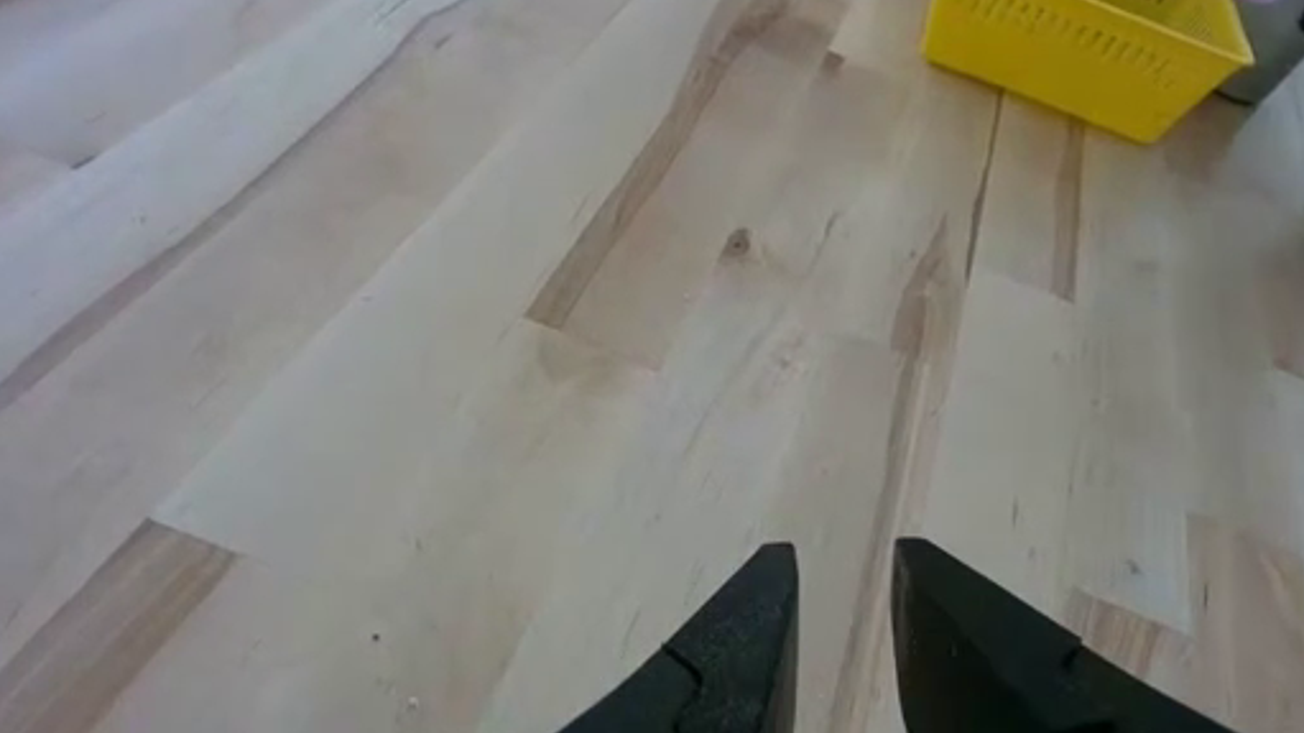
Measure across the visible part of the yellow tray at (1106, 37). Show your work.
Actual size ≈ 14.8 cm
Opposite edges: (925, 52), (1249, 52)
Size in the image = 1249 - 925 = 324 px
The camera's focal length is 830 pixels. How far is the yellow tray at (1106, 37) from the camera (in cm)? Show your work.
Depth = focal length × actual size / size in the image = 830 × 14.8 / 324 = 37.9 cm
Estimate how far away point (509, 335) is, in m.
0.24
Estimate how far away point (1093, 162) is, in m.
0.39
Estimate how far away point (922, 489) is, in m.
0.25
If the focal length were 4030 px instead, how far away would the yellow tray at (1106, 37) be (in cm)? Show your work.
Depth = focal length × actual size / size in the image = 4030 × 14.8 / 324 = 184.1 cm
